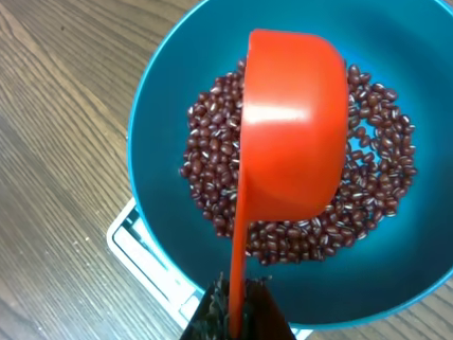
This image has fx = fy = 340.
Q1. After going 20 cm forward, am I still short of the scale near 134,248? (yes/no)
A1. no

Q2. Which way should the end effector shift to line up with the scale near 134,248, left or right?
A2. left

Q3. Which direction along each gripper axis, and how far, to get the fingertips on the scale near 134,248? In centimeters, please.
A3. 8.2 cm to the left, then 8.4 cm down, then 13.2 cm forward

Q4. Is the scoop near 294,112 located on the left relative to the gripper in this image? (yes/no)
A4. no

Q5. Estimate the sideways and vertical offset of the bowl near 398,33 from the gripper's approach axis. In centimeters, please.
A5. 7.7 cm to the right, then 6.3 cm up

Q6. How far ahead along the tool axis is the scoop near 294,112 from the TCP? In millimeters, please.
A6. around 19 mm

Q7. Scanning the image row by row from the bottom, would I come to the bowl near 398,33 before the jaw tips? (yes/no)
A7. no

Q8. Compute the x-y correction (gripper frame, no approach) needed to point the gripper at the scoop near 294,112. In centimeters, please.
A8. 1.3 cm to the right, then 4.7 cm up

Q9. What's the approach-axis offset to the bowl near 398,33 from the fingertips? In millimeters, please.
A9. around 117 mm

